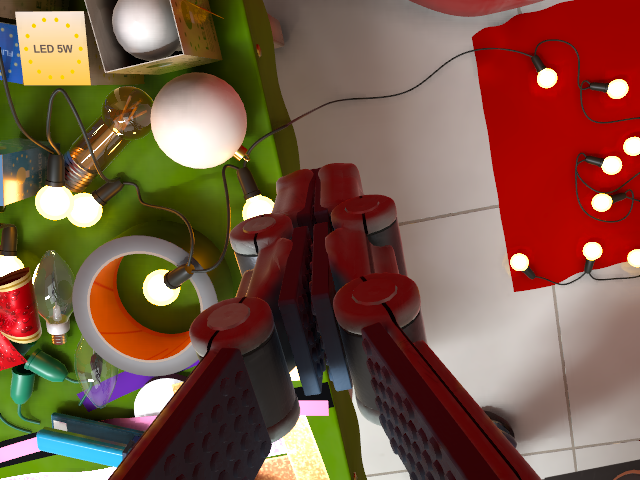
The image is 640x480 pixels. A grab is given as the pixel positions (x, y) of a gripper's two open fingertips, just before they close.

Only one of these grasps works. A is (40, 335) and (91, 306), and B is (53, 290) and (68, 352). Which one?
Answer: B

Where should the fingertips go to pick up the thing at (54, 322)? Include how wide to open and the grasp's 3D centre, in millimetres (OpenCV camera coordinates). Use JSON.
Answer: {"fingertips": [[43, 315], [83, 326]], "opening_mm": 32, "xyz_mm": [-199, 63, 467]}

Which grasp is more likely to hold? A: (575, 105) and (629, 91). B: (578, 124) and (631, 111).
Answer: A

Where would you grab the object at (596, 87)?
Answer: [[602, 64], [615, 114]]

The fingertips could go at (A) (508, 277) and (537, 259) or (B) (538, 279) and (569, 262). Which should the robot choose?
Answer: A

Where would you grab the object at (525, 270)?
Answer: [[506, 273], [533, 251]]

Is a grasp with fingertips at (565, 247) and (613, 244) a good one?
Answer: Yes

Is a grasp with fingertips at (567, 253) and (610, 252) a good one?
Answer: Yes

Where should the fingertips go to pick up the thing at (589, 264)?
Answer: [[565, 257], [613, 254]]

